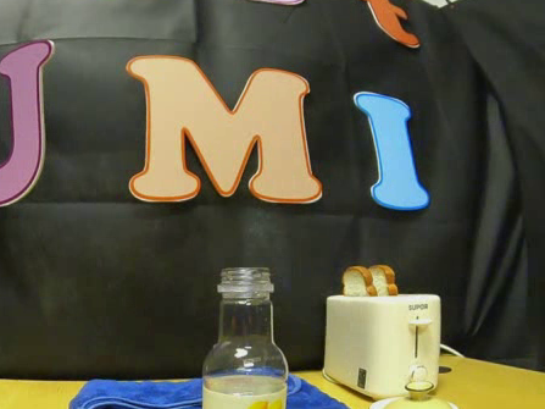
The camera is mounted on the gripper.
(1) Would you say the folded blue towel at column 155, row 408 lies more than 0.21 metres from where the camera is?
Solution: yes
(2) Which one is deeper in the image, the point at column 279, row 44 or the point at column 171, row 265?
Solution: the point at column 279, row 44
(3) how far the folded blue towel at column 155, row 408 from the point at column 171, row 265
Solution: 0.283 metres
